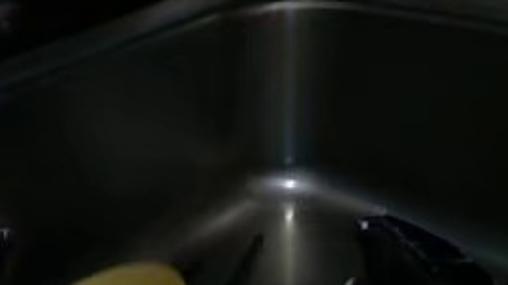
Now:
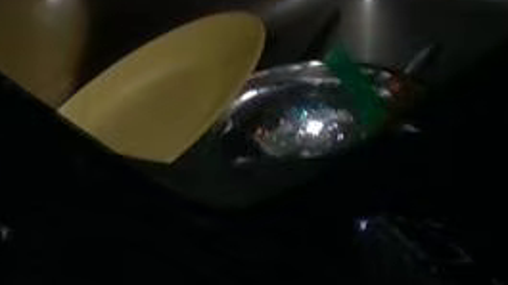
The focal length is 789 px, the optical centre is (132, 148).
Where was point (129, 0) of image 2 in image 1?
[48, 234]
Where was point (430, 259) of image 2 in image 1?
on the gripper
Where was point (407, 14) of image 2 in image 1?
[328, 239]
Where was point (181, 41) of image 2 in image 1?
[101, 284]
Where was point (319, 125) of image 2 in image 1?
out of view
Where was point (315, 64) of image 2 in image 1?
out of view
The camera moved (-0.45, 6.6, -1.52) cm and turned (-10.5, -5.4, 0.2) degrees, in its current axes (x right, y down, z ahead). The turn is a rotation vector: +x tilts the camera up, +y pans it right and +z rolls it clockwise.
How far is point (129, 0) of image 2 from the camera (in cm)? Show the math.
In image 1: (48, 234)
Lens distortion: small
Corrected for the turn = (48, 234) rotated by (10.5, 5.4, -0.2) degrees = (123, 89)
Shift in y = 89 - 0 = 89 px
Pixels from centre = 89 - 148 = -59 px
Depth = (focal length * move down - pixels from centre * move ahead) / shift = (789 * 6.6 - (-59) * (-1.52)) / 89 = (5207.4 - 89.68) / 89 = 5117.72 / 89 = 57.5 cm
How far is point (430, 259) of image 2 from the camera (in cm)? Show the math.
In image 1: it moves with the camera, so can't triangulate
Depth: about 8.6 cm
